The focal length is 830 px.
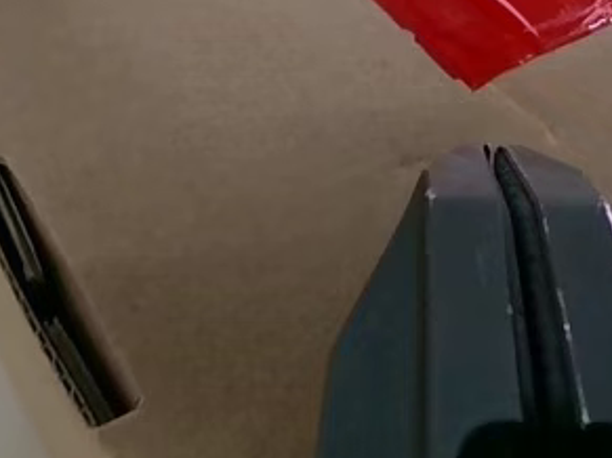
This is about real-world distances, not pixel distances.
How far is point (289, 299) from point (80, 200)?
0.028 m

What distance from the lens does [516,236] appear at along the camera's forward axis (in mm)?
73

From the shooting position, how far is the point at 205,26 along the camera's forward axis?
0.123m

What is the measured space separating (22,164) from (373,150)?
1.73 inches

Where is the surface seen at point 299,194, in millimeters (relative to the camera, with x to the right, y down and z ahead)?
(-1, -5, 107)

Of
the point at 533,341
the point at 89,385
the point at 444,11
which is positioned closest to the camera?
the point at 533,341

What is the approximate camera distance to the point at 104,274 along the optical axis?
99mm

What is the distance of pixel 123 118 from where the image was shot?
0.112 meters

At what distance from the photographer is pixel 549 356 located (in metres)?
0.062

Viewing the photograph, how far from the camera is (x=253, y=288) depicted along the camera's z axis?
0.323 feet

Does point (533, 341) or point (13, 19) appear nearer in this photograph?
point (533, 341)

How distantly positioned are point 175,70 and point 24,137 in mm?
21

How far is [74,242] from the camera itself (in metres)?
0.101

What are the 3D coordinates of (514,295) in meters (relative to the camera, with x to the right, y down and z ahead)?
(0.017, 0.005, 0.066)

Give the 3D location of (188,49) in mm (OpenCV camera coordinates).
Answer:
(-17, -26, 120)

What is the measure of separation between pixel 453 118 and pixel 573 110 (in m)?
0.021

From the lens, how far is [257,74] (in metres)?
0.119

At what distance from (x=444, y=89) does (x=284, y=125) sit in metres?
0.026

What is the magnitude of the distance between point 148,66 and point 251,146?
1.9 cm

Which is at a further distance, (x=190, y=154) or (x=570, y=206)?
(x=190, y=154)

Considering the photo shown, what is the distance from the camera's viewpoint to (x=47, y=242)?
0.101 m

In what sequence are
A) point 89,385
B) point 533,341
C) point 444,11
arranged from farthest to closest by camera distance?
1. point 444,11
2. point 89,385
3. point 533,341

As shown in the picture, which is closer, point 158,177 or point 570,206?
point 570,206
